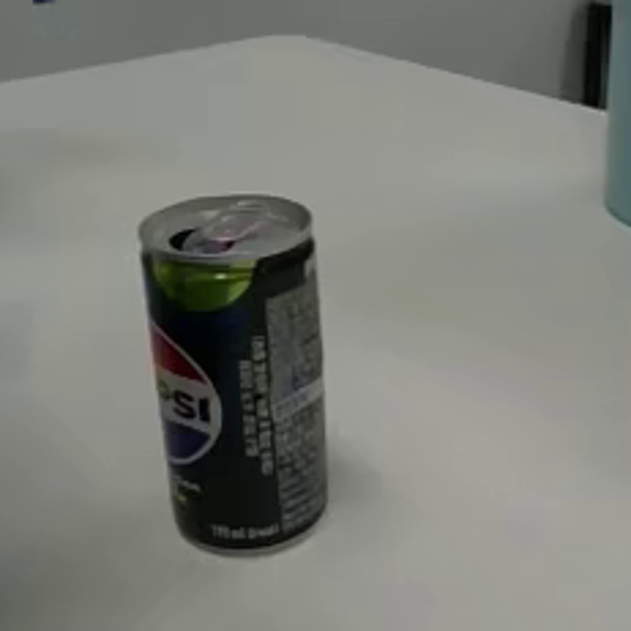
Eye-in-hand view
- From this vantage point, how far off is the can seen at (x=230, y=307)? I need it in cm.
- It's roughly 30.3 cm from the lens.
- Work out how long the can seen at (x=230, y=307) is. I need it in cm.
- Looks like 11.1 cm.
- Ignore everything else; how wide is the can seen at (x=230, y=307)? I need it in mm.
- Best guess: 50 mm.
